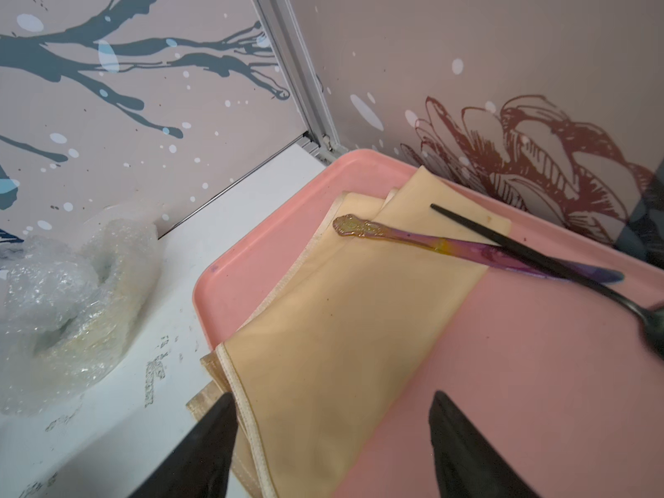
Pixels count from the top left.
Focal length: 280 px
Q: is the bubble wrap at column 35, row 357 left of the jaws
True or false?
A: true
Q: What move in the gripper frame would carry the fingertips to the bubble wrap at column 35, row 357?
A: left: 26.9 cm, down: 10.7 cm and forward: 11.8 cm
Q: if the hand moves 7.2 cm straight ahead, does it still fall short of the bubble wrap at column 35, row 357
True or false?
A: true
